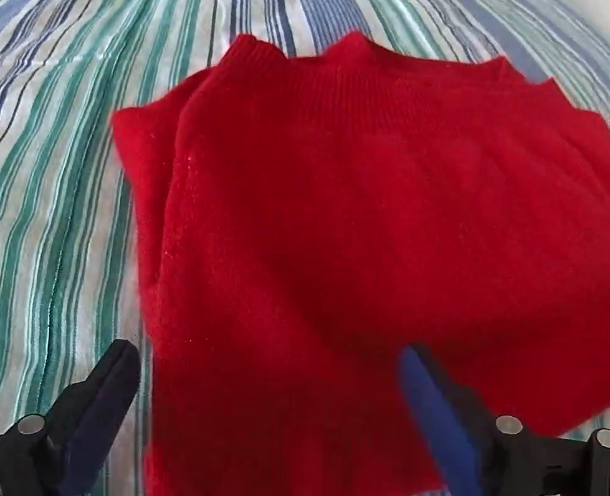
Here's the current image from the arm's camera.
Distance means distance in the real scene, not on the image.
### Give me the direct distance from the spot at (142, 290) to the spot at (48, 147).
0.104 m

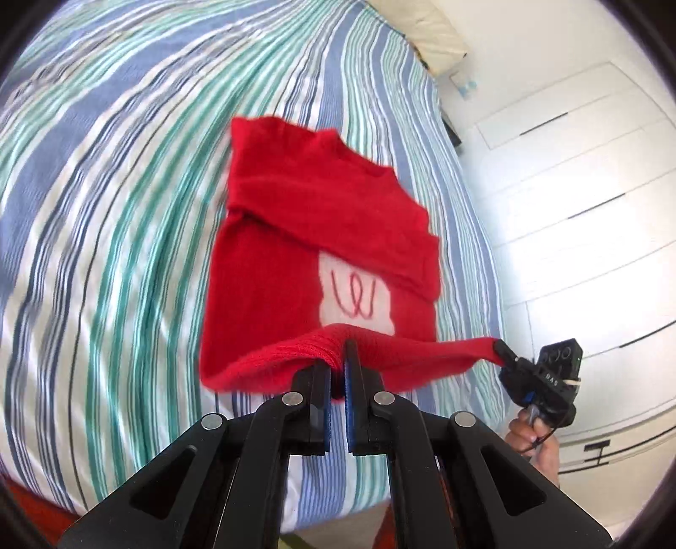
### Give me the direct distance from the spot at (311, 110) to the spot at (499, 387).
0.766 m

